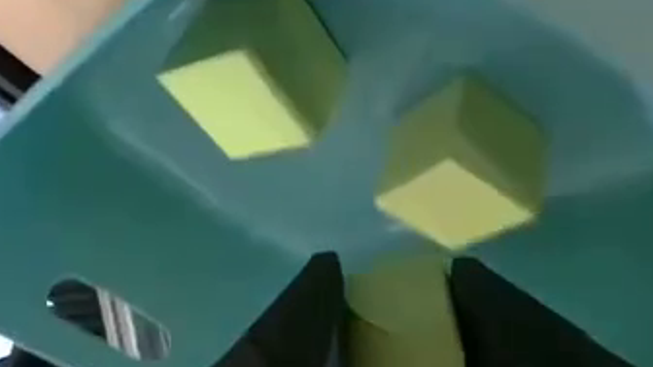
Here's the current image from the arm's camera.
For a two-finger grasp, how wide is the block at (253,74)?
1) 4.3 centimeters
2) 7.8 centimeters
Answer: 1
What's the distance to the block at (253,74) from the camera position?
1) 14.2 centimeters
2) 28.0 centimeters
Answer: 1
